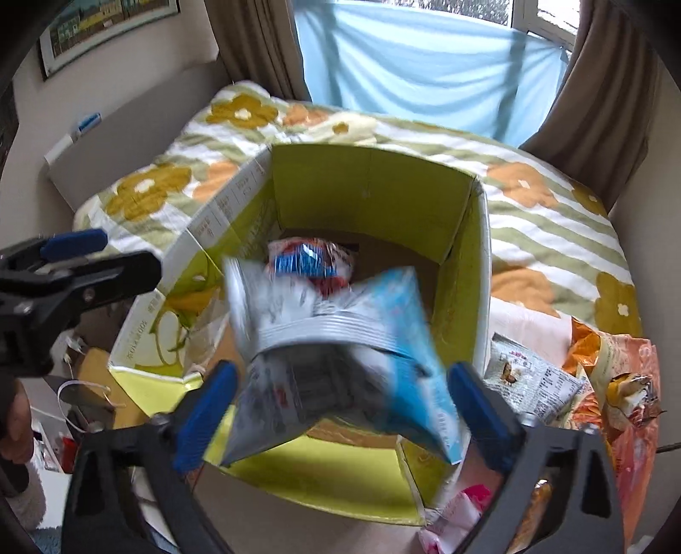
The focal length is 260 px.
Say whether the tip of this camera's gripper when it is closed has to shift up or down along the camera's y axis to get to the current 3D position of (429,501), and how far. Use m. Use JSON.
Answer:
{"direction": "down", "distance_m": 0.081}

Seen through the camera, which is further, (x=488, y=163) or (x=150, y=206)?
(x=488, y=163)

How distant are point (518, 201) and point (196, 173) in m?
1.029

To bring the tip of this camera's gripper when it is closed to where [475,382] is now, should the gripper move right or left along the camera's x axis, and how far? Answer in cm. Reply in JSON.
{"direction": "right", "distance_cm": 5.2}

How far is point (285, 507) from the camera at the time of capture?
185 mm

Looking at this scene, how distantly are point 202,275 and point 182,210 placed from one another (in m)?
0.552

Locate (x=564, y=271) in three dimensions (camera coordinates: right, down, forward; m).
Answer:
(0.593, -0.051, 0.502)

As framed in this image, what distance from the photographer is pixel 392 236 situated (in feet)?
1.077

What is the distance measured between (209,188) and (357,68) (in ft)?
3.265

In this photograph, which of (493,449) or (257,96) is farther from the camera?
(257,96)

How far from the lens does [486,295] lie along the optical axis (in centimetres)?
15.8

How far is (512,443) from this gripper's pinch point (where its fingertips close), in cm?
9.0

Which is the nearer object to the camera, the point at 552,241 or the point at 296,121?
the point at 552,241

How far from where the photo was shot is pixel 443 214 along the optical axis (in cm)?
27.3

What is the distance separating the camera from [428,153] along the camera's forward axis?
0.787 metres

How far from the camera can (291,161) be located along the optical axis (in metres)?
0.287

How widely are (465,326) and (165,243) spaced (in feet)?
2.388

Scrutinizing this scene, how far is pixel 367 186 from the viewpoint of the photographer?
0.294 m

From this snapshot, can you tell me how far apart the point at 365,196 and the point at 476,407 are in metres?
0.274

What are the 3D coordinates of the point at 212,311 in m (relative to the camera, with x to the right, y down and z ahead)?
(-0.142, 0.023, 0.265)

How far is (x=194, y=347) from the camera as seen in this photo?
247 millimetres

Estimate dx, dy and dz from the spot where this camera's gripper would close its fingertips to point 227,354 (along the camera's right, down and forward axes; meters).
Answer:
(-0.126, 0.035, 0.135)

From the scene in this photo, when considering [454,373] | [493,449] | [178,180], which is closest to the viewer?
[493,449]

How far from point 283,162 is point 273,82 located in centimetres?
119.8

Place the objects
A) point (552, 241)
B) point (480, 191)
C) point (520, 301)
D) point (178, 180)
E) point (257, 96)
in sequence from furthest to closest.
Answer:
1. point (257, 96)
2. point (178, 180)
3. point (552, 241)
4. point (520, 301)
5. point (480, 191)

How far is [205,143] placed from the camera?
74.7 cm

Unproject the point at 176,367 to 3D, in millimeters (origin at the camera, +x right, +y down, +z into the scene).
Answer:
(-169, 80, 222)
